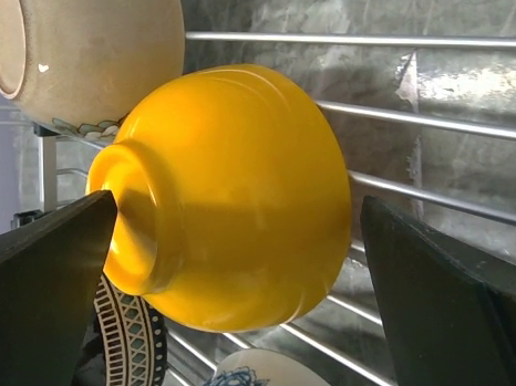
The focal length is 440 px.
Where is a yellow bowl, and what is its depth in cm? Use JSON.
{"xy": [225, 171], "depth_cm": 13.7}
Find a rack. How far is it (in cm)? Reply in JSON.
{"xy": [193, 364], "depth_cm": 31.1}
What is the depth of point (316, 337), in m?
0.229
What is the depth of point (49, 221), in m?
0.113
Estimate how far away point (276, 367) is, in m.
0.177
